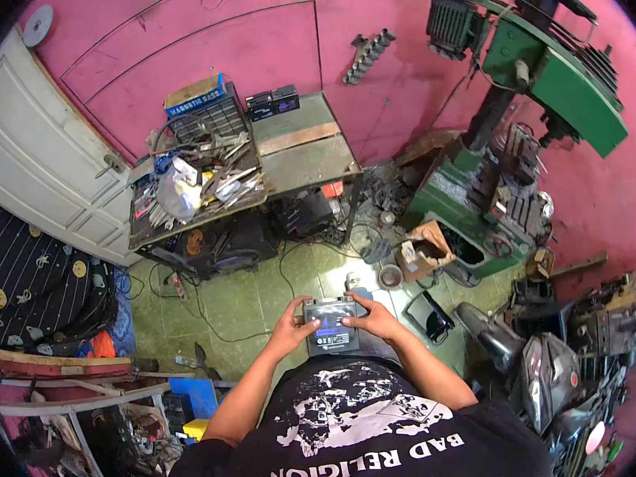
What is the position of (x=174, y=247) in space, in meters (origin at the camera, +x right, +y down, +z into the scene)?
(-0.890, 0.054, 1.333)

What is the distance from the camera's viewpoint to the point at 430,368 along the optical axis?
1.299 feet

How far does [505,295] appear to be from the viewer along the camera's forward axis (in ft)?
4.399

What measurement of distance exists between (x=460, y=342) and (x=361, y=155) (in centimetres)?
137.2

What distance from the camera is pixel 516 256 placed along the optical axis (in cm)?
90.9

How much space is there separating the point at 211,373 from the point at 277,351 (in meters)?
1.293

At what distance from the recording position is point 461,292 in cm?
139.4

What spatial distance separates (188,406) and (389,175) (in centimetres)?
178.3

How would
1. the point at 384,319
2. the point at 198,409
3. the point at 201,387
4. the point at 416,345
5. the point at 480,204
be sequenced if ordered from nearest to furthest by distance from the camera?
the point at 416,345 → the point at 384,319 → the point at 198,409 → the point at 201,387 → the point at 480,204

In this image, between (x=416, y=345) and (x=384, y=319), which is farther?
(x=384, y=319)

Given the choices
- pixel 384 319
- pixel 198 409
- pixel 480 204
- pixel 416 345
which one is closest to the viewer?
pixel 416 345

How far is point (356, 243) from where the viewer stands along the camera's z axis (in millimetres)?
1532

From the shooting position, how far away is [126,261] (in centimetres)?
149.9

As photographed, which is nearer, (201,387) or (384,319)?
(384,319)

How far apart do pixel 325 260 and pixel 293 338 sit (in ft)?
3.563

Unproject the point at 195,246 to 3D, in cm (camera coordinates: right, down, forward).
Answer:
(-68.1, 4.3, 124.4)

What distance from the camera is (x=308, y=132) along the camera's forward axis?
0.941 m

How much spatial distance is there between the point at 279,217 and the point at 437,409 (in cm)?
147.7

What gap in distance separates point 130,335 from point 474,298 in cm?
262.8

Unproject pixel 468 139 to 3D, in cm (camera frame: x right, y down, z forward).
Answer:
(64.5, -42.7, 84.6)

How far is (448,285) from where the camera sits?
142.1 cm

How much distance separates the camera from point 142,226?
836 mm

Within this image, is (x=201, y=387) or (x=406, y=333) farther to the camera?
(x=201, y=387)
